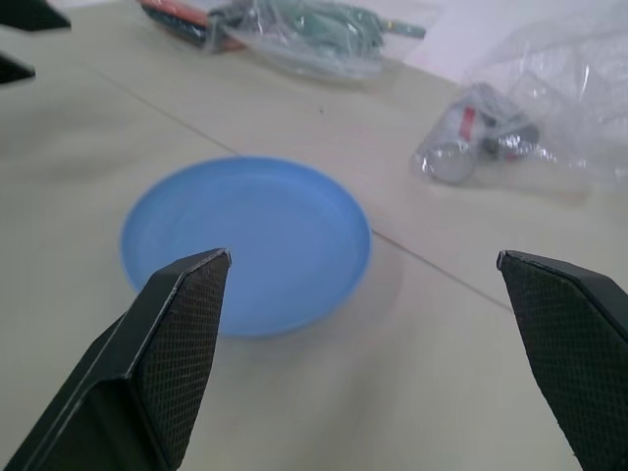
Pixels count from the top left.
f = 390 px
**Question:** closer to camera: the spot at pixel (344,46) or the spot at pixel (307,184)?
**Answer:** The spot at pixel (307,184)

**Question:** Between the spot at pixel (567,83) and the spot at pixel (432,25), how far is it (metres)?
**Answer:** 0.246 meters

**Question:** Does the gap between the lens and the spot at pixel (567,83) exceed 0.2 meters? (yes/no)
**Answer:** Yes

